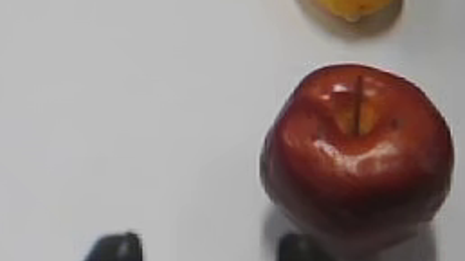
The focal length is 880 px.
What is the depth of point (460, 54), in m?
0.44
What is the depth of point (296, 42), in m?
0.44
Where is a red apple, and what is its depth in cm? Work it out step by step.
Pixel: (357, 157)
Endpoints: (284, 107), (437, 209)
Size in pixels = √((437 - 284)² + (209 - 107)²) = 184 px
Actual size ≈ 6.7 cm
Depth = focal length · actual size / size in pixels = 880 · 6.7 / 184 = 32.0 cm
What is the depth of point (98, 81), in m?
0.42
